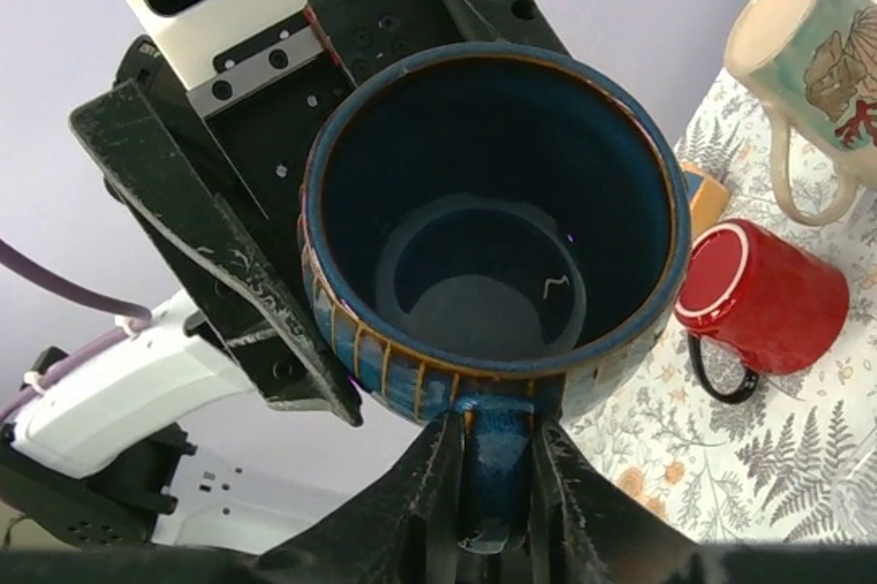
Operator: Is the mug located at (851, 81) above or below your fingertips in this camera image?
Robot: above
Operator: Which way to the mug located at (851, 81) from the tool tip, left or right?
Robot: right
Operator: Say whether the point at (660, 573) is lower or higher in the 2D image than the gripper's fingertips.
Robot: lower
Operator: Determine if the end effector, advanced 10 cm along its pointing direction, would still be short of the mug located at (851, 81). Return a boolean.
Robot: true
